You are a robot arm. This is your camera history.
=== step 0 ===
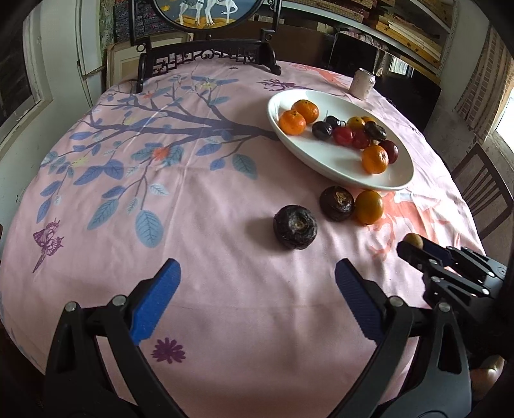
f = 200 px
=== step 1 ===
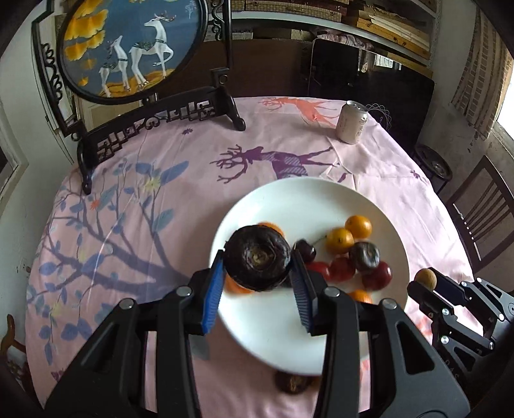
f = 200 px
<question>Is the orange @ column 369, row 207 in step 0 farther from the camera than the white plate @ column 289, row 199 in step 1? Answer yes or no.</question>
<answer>no</answer>
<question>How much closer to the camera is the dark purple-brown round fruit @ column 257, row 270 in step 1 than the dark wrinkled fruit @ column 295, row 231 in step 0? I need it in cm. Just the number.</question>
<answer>6.3</answer>
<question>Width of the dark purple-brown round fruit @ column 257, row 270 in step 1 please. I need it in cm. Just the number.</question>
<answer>3.7</answer>
